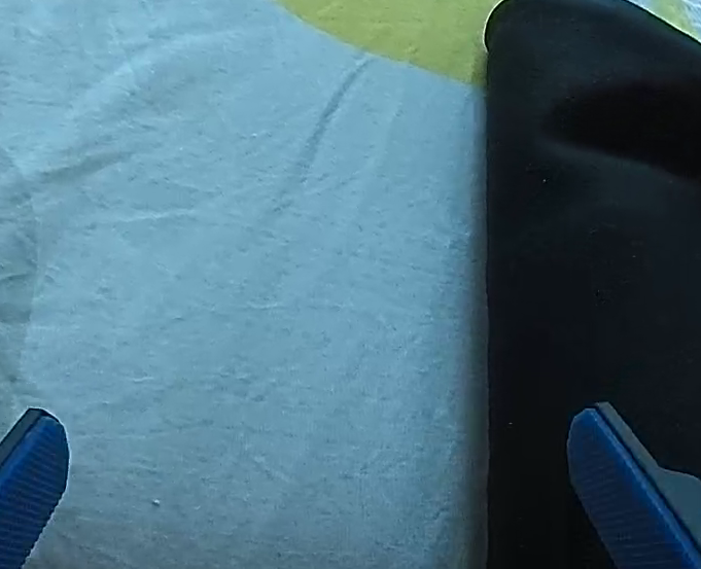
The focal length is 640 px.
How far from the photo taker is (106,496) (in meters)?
0.121

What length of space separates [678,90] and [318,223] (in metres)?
0.135

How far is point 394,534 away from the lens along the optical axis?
0.462 ft

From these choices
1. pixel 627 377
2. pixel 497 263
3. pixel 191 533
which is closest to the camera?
pixel 191 533

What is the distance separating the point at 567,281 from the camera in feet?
0.527

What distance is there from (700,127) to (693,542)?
167 mm

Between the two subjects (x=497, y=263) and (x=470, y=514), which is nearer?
(x=470, y=514)

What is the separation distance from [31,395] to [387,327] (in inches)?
3.46

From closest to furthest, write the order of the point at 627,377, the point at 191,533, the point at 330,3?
the point at 191,533 < the point at 627,377 < the point at 330,3

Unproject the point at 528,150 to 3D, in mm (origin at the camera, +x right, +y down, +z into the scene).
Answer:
(54, -40, 184)

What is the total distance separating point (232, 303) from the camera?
0.488 feet

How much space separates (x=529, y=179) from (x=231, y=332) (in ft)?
0.319

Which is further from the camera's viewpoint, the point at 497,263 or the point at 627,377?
the point at 497,263

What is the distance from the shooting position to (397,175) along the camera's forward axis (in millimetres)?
184

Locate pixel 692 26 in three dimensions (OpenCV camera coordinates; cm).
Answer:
(21.3, -15.3, 32.6)

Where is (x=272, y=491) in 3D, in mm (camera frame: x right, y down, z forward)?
(-17, 46, 135)

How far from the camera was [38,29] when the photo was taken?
0.159 meters

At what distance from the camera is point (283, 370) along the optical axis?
14.7 centimetres

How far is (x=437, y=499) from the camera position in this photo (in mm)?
148

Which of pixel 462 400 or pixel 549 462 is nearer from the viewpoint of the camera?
pixel 549 462

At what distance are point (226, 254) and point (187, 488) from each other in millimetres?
57

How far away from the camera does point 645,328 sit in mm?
154

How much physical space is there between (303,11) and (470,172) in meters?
0.078
